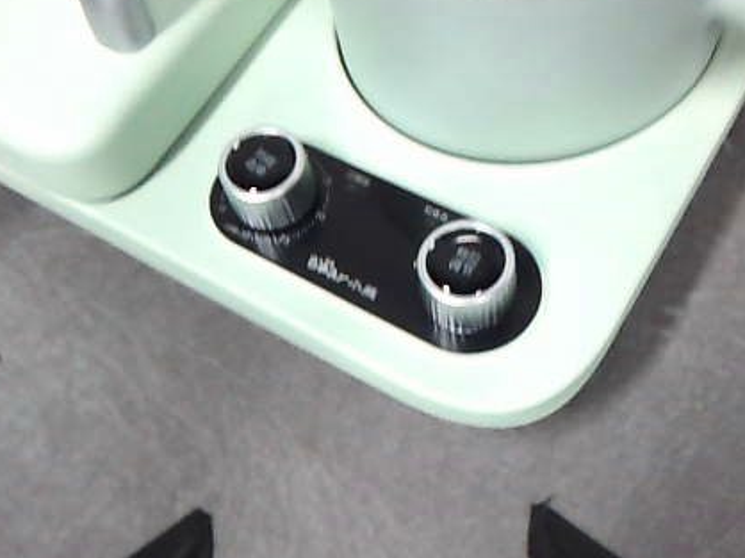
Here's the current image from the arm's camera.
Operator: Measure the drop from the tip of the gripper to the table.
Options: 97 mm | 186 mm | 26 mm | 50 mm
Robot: 186 mm
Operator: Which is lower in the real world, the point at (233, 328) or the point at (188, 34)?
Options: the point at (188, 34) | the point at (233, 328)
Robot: the point at (233, 328)
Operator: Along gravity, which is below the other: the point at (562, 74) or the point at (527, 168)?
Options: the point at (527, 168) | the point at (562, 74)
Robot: the point at (527, 168)
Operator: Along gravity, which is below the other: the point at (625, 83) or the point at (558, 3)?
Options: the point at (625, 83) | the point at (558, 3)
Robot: the point at (625, 83)
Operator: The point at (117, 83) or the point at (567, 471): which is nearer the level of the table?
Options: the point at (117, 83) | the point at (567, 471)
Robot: the point at (567, 471)
